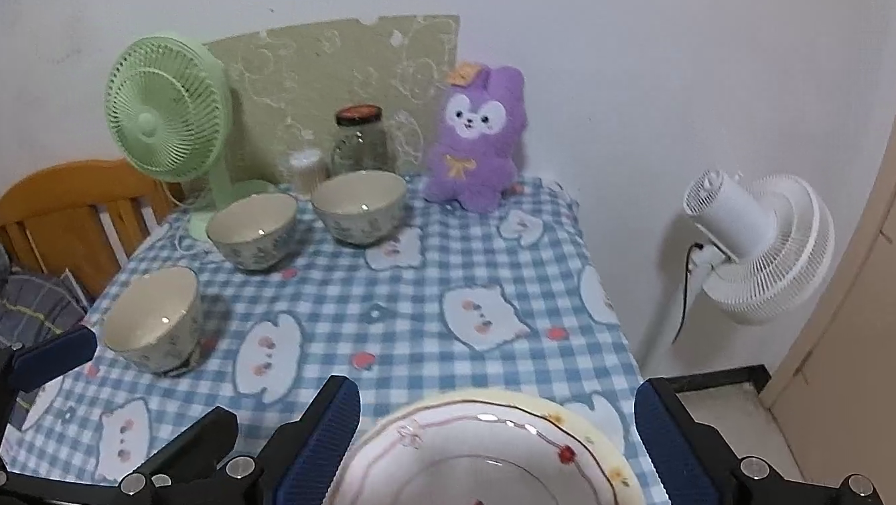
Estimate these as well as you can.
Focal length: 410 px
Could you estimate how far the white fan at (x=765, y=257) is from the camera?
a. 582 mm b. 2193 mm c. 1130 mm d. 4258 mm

a

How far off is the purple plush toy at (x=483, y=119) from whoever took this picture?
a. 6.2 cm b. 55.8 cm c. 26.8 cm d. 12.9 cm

b

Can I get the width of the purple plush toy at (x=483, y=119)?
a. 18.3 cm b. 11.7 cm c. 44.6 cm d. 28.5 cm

b

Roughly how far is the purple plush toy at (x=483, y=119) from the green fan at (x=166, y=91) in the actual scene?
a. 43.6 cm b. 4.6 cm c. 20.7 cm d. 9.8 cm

a

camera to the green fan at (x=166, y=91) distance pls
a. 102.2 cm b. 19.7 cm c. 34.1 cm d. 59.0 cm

c

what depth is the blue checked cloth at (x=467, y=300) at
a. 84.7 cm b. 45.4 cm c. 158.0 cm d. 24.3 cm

b

